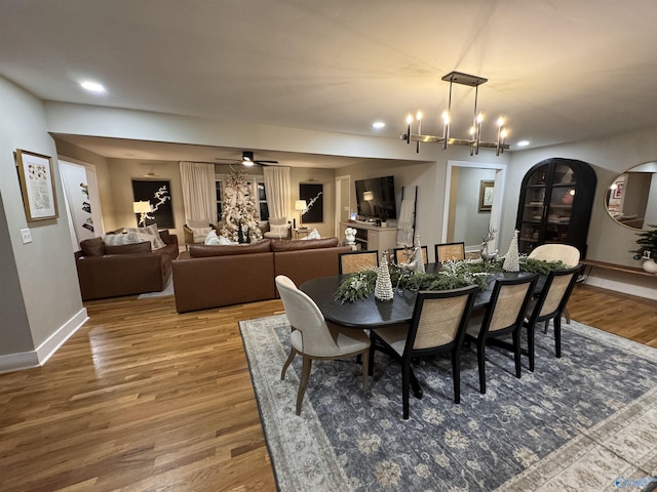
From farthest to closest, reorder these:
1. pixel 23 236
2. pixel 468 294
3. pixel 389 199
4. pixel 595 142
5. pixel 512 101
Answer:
pixel 389 199, pixel 595 142, pixel 512 101, pixel 23 236, pixel 468 294

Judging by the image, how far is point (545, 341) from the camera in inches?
109

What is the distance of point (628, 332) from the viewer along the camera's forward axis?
293 centimetres

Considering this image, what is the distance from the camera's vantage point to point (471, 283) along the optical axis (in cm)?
203

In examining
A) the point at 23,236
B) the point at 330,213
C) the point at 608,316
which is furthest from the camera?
the point at 330,213

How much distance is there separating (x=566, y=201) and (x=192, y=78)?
5518 millimetres

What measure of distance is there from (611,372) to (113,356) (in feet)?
14.3

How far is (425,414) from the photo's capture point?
6.09 feet

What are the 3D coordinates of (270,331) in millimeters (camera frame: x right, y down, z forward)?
(-633, 936, 2969)

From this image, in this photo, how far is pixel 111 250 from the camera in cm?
392

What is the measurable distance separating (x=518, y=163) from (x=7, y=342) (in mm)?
7681

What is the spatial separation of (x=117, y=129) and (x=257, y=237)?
7.71ft

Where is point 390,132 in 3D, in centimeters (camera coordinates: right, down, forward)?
(93, -170, 407)

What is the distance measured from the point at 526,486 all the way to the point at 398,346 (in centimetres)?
89

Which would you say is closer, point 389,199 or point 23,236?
point 23,236

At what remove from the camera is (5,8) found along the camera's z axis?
4.49ft

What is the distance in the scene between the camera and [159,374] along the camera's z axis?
226 cm

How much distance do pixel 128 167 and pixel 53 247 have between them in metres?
4.81

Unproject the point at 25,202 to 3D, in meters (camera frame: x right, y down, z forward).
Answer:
(-2.62, -0.38, 2.35)

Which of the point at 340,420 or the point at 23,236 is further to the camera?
the point at 23,236

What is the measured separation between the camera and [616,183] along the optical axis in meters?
4.11

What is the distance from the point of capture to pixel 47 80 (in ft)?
7.39

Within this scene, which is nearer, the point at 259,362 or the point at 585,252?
the point at 259,362
